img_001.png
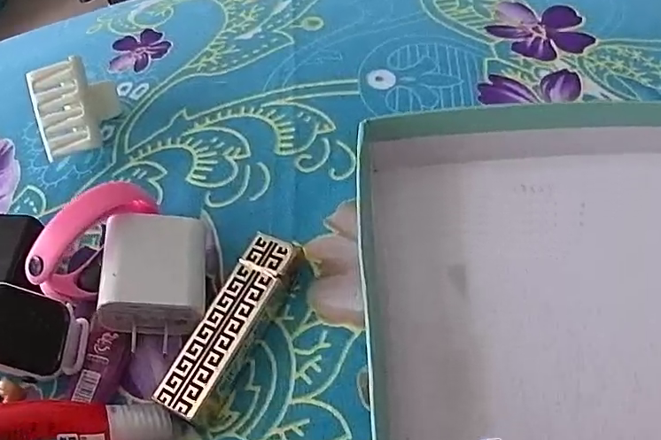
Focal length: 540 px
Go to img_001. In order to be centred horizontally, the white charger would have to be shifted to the right.
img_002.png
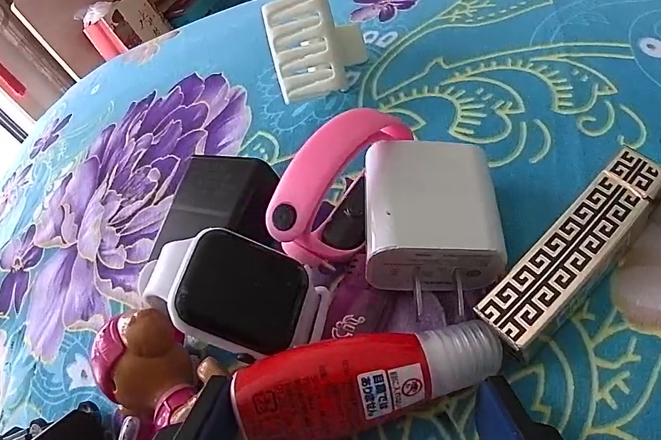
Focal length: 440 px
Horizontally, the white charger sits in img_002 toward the right.
